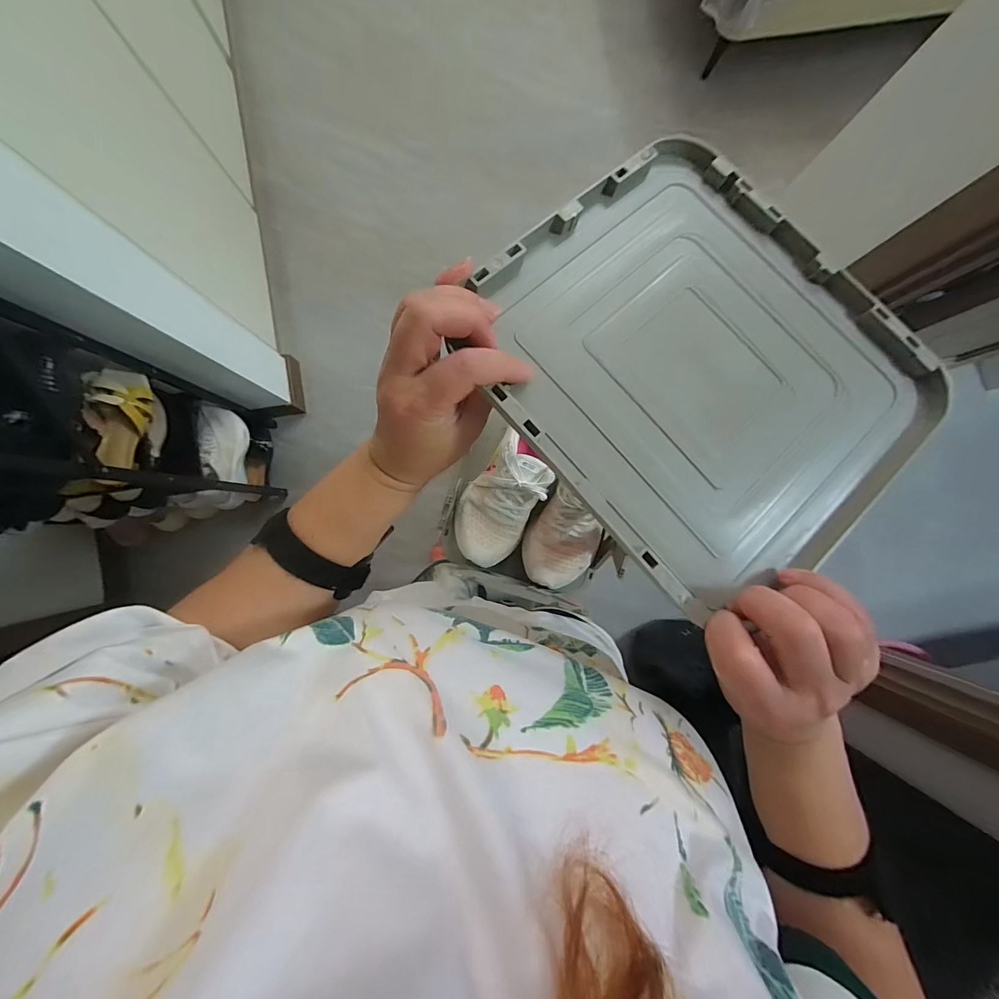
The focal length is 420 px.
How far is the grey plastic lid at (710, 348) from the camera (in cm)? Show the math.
Edge pixels: (538, 222), (848, 532)
Physical span ~ 27.1 cm
Apparent span = sqrt((848 - 538)**2 + (532 - 222)**2) = 438 px
Depth = focal length * physical span / apparent span = 420 * 27.1 / 438 = 26.0 cm
